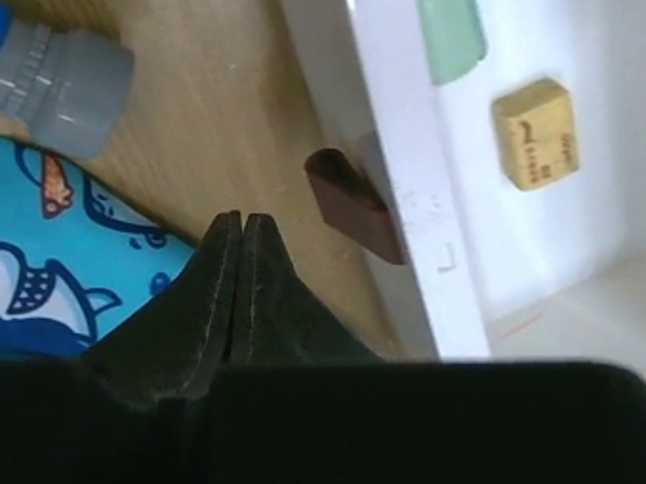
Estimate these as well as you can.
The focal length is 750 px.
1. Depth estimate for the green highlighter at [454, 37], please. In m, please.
0.218 metres
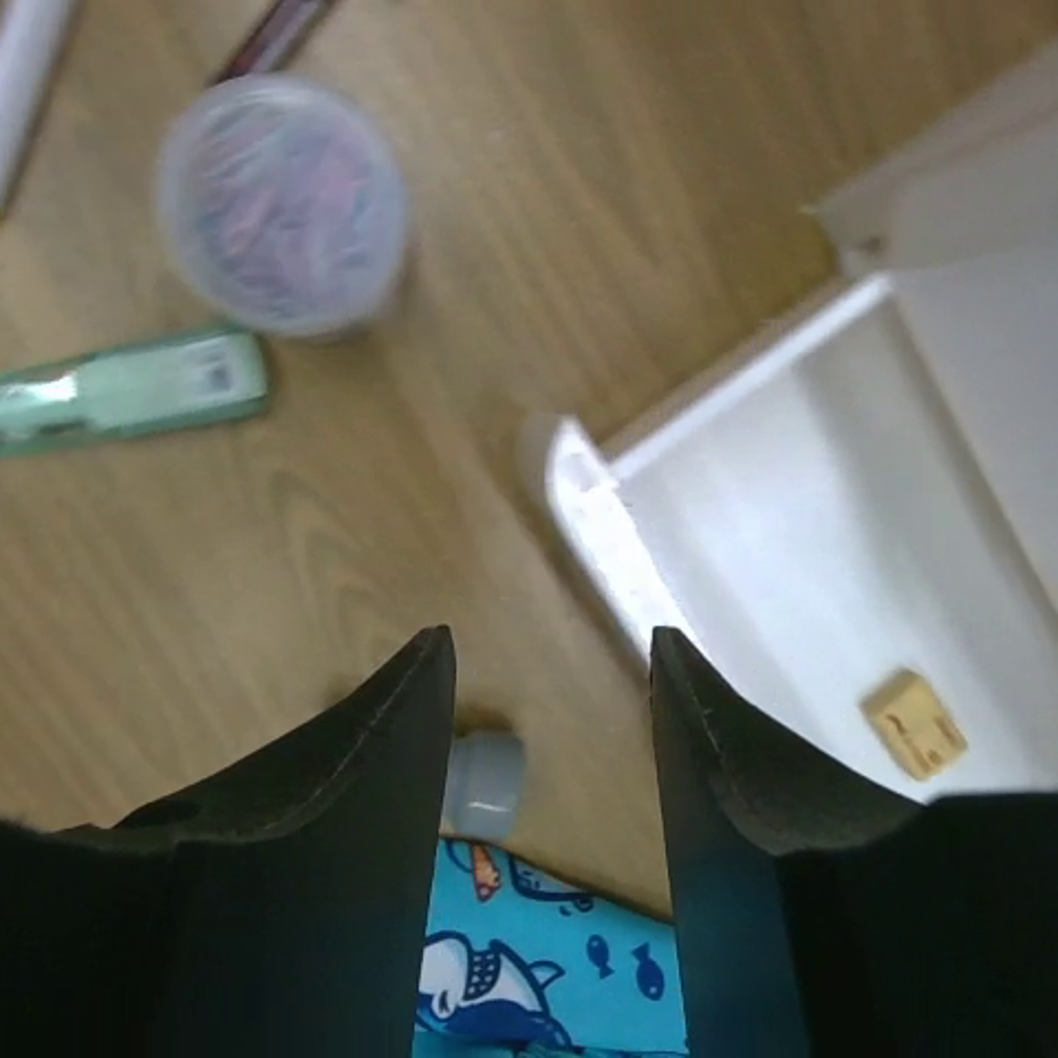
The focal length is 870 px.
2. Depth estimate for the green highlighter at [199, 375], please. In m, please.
0.243 metres
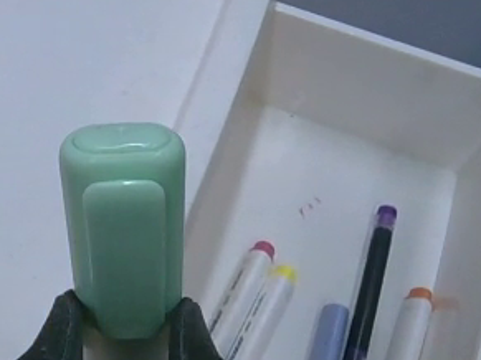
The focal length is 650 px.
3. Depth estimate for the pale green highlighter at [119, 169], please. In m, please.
0.114 metres
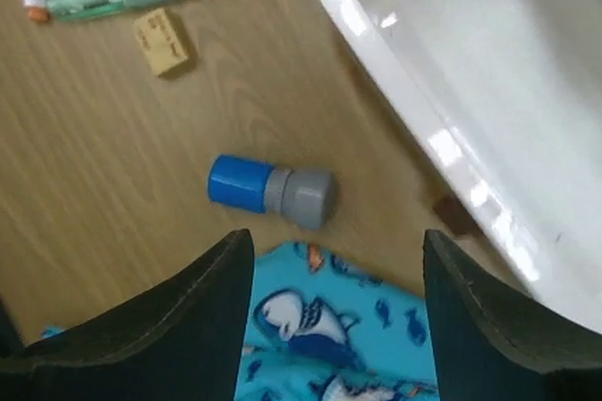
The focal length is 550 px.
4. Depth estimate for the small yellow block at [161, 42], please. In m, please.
0.300 metres
